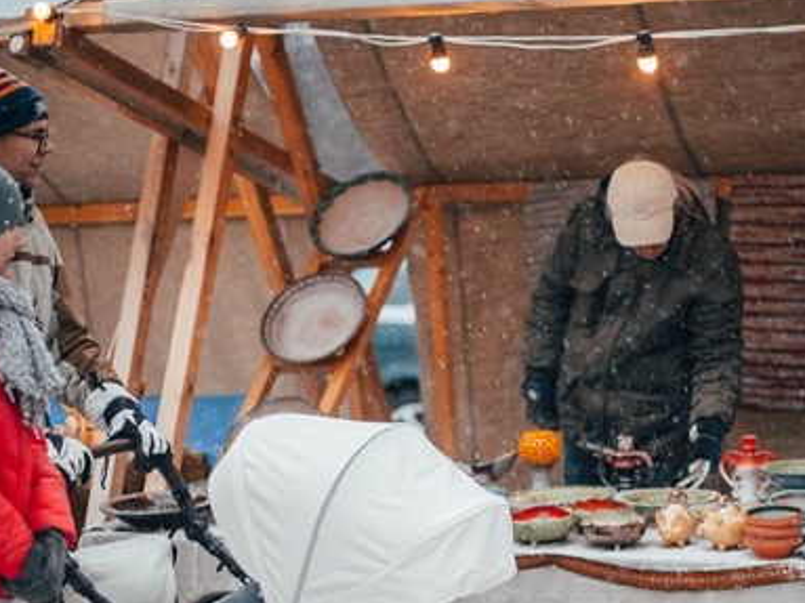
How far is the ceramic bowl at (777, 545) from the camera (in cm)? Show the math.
Edge pixels: (745, 543), (803, 542)
Physical size ≈ 17.0 cm
Apparent size = sqrt((803 - 745)^2 + (543 - 542)^2) = 58 px
Focal length ≈ 1650 px
Depth = focal length * physical size / apparent size = 1650 * 17.0 / 58 = 483.6 cm
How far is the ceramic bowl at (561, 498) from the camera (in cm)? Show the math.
Edge pixels: (509, 498), (614, 493)
Physical size ≈ 35.5 cm
Apparent size = sqrt((614 - 509)^2 + (498 - 493)^2) = 105 px
Depth = focal length * physical size / apparent size = 1650 * 35.5 / 105 = 557.9 cm
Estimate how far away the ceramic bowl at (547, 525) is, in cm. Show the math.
Edge pixels: (512, 528), (575, 520)
Physical size ≈ 20.1 cm
Apparent size = sqrt((575 - 512)^2 + (528 - 520)^2) = 64 px
Depth = focal length * physical size / apparent size = 1650 * 20.1 / 64 = 518.2 cm
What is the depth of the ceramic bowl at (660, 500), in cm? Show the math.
Edge pixels: (616, 497), (725, 497)
Physical size ≈ 35.8 cm
Apparent size = 725 - 616 = 109 px
Depth = focal length * physical size / apparent size = 1650 * 35.8 / 109 = 541.9 cm
